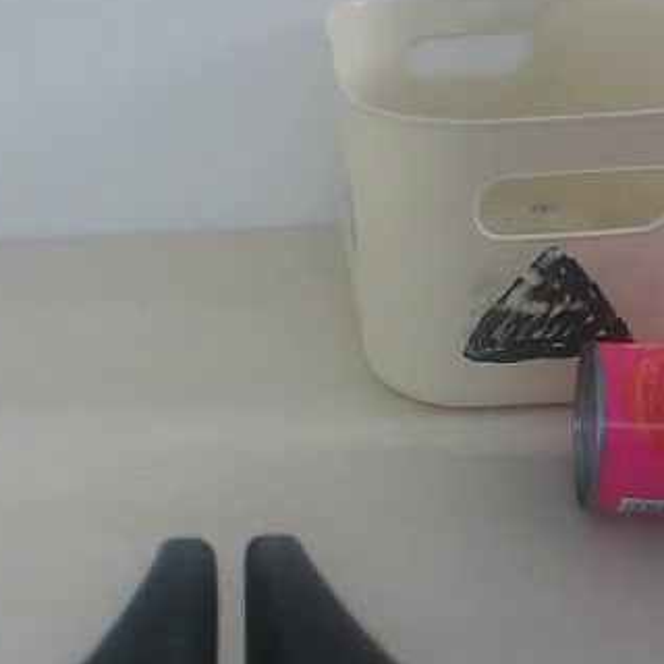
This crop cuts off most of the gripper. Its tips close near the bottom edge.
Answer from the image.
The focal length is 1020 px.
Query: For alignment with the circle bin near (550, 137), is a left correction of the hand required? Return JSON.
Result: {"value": false}
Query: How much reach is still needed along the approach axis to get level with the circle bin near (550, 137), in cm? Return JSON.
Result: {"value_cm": 30.4}
